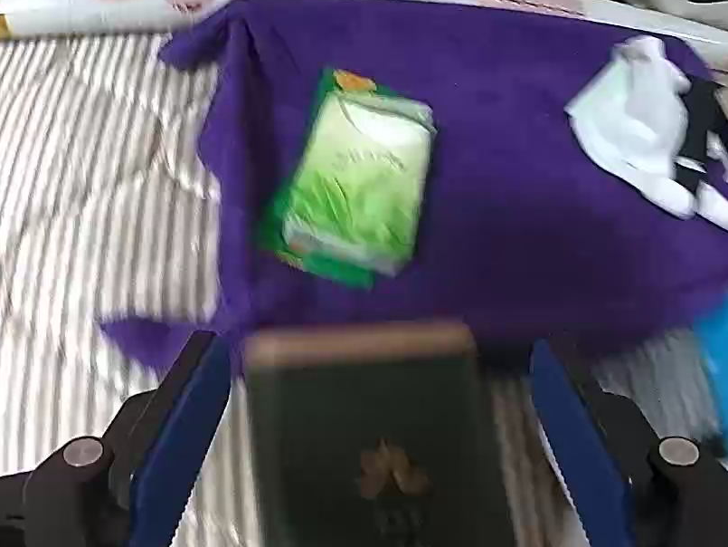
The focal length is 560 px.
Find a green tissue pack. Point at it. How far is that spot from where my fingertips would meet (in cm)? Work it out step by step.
Where the fingertips would meet: at (380, 342), depth ≈ 13.1 cm
Green tissue pack: at (359, 186), depth ≈ 23.7 cm
Forward = object depth − fingertip depth = 23.7 − 13.1 = 10.6 cm
Right of the fingertips ≈ -0.9 cm
Down from the fingertips ≈ -3.9 cm
Total distance = √(forward² + right² + down²) = √(10.6² + (-0.9)² + (-3.9)²) = 11.3 cm
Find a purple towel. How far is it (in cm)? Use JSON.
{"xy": [481, 186], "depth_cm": 29.2}
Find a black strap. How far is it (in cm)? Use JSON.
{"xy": [699, 125], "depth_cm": 31.5}
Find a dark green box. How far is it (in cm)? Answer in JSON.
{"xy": [391, 512], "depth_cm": 14.5}
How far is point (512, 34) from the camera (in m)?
0.343
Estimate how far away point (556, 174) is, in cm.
30.9
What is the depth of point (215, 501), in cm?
19.0
